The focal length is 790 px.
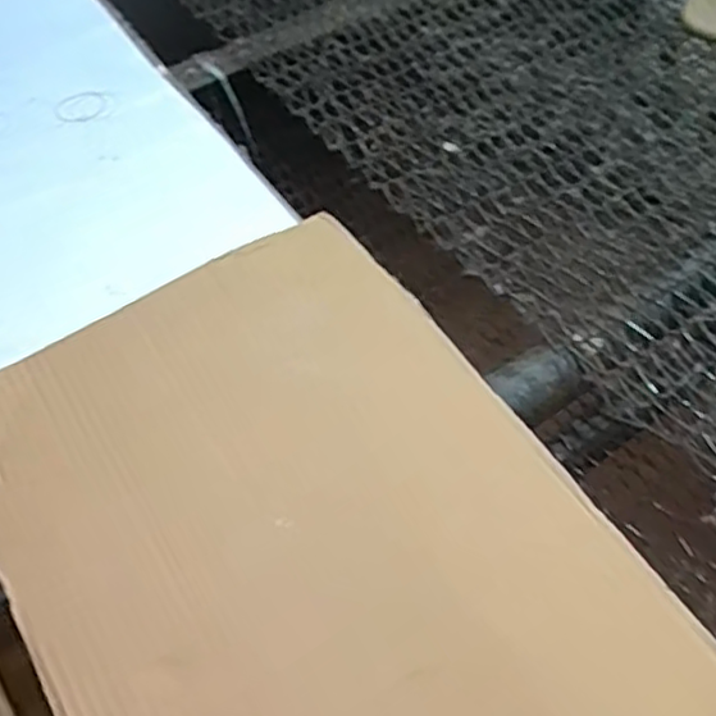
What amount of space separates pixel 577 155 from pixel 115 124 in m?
0.38

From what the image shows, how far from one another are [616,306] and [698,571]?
0.777 feet

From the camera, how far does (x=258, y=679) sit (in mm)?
429

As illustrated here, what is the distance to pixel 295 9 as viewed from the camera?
81.7cm

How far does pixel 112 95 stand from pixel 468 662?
0.54m

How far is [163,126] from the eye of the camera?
2.156 feet

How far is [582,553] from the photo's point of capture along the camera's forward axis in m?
0.44

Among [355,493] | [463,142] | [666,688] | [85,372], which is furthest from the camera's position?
[463,142]

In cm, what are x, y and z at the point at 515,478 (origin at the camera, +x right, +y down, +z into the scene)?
(9.3, 7.0, 45.6)

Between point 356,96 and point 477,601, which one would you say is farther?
point 356,96

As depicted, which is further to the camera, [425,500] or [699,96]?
[699,96]

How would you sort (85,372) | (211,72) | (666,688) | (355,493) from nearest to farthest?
(666,688) < (355,493) < (85,372) < (211,72)

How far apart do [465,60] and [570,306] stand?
0.32 m

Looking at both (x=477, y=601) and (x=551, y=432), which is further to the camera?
(x=551, y=432)

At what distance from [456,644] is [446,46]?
1.840 ft

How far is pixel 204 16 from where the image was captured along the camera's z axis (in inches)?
31.60

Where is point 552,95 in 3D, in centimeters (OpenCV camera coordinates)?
(17.9, -24.0, 70.1)

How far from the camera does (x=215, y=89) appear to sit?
90.6cm

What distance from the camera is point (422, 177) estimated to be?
646 millimetres

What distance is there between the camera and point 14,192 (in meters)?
0.63

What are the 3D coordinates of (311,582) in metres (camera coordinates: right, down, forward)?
(-0.024, 0.124, 0.444)

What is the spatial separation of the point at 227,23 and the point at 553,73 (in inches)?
13.13

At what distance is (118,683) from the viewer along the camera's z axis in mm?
416
